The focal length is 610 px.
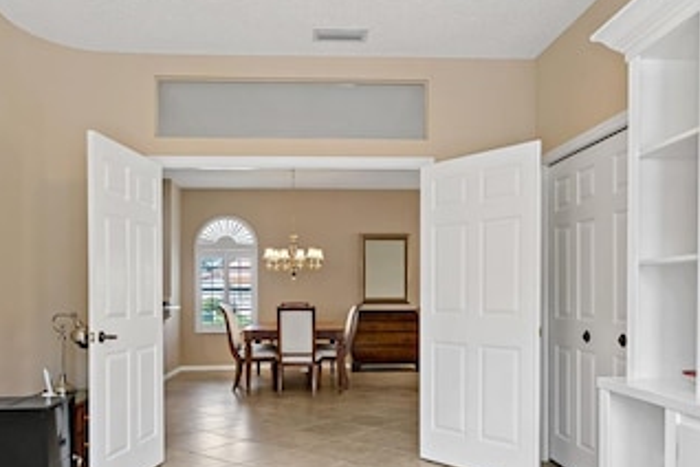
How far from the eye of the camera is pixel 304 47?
13.4 ft

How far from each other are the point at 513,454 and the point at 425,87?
245 centimetres

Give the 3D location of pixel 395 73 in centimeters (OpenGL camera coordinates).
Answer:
(29, 103, -426)

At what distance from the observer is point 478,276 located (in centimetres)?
376

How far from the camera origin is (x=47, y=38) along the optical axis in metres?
3.91

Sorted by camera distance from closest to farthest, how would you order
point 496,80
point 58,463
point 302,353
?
point 58,463 → point 496,80 → point 302,353

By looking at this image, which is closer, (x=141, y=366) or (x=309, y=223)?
(x=141, y=366)

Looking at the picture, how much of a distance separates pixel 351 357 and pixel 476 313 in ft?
16.9

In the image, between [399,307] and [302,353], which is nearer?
[302,353]

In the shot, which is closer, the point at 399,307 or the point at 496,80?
the point at 496,80

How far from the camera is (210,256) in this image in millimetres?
8958

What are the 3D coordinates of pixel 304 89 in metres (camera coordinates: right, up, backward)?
(-0.31, 0.93, -4.24)

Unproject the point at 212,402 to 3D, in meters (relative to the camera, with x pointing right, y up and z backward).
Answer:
(-1.45, -1.78, -6.20)

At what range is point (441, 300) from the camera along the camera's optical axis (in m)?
3.98

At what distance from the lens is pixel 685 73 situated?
243cm

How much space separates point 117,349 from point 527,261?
2.36 m

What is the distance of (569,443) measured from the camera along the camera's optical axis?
3.72 meters

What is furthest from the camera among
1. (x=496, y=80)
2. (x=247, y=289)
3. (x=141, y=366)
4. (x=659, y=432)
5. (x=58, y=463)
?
(x=247, y=289)

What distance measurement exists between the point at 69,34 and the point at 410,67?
2.15 m

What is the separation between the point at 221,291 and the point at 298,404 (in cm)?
329

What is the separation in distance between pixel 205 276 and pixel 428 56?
5.63 metres

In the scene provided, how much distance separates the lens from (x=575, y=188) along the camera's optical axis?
150 inches

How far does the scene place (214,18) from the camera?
12.1 ft
